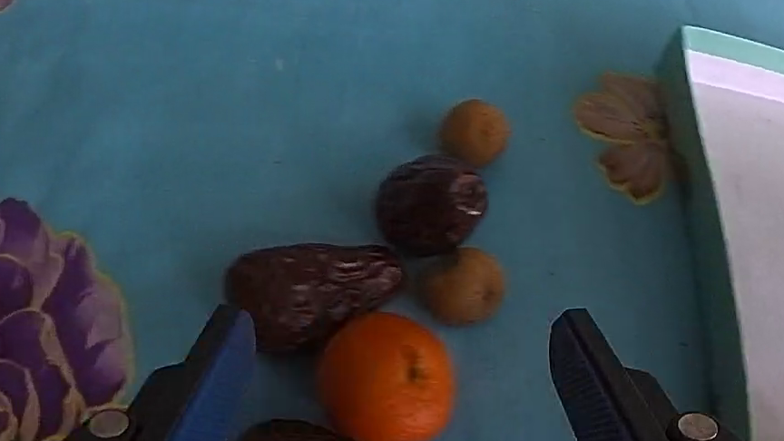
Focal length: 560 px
> Of the large orange at pixel 386,381 and the small brown fruit at pixel 463,286, which object has the smaller physical size?
small brown fruit
> Looking through the camera, how would the small brown fruit at pixel 463,286 have to move, left/right, up/down and forward/back, to end up at the large orange at pixel 386,381? (Unit: inches) Use signs: + is right and up and forward.
[-0.9, -0.8, -1.1]
